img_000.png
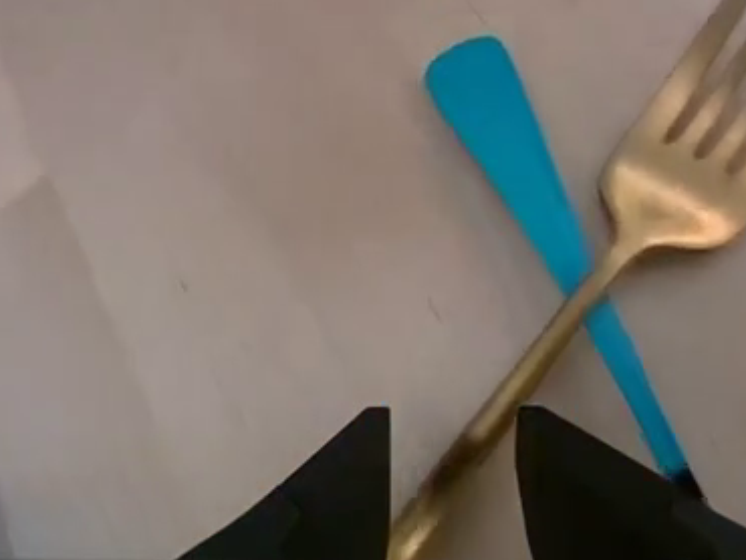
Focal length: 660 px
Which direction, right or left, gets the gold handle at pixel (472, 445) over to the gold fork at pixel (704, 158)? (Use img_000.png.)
right

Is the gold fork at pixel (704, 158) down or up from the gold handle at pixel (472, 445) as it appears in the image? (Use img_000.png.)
up

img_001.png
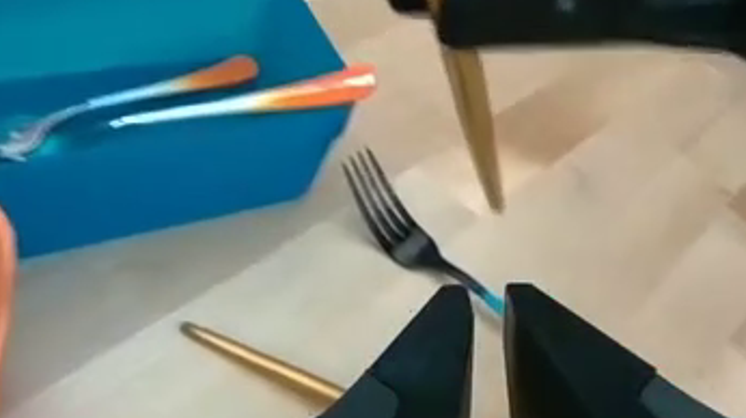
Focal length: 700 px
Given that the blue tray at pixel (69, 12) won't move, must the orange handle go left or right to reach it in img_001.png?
left

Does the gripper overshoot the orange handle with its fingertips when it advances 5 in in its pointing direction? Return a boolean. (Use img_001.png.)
false

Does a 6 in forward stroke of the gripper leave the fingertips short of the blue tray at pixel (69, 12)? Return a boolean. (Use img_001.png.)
true

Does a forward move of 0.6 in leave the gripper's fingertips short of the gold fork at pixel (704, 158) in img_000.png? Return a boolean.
true

